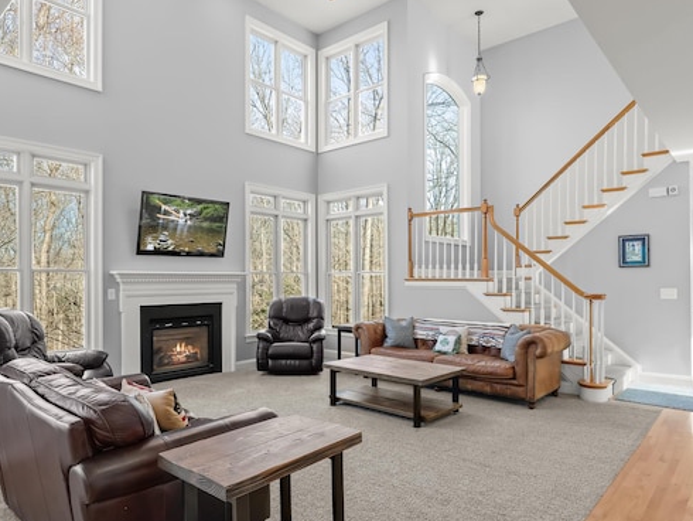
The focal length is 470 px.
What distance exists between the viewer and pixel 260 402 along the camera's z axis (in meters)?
5.08

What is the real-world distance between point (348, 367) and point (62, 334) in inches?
131

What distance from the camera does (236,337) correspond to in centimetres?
706

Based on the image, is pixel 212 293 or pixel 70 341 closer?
pixel 70 341

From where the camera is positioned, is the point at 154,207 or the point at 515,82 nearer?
the point at 154,207

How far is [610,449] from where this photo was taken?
3.73 metres

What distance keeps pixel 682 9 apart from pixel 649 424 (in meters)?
3.49

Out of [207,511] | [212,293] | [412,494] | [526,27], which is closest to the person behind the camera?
[207,511]

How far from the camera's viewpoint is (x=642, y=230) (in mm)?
6354

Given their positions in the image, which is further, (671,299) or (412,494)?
(671,299)

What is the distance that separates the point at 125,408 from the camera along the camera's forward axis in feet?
6.15

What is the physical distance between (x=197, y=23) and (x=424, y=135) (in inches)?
145

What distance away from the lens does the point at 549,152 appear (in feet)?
26.1

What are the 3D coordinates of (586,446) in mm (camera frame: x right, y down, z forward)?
(1926, 1501, 3787)

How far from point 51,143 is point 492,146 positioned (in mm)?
6891

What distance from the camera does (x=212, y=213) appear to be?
21.8 feet

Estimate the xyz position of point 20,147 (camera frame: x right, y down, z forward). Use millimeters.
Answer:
(-3433, -1177, 4945)

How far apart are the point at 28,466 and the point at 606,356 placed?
20.2ft

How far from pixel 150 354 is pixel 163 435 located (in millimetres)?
4308

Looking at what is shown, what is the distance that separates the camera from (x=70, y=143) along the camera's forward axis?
536 cm

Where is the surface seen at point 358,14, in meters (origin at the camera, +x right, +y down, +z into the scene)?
(0.19, -3.99, 7.90)

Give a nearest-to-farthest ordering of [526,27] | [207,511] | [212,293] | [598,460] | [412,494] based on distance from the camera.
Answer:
[207,511]
[412,494]
[598,460]
[212,293]
[526,27]

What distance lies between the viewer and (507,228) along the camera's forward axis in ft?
27.8
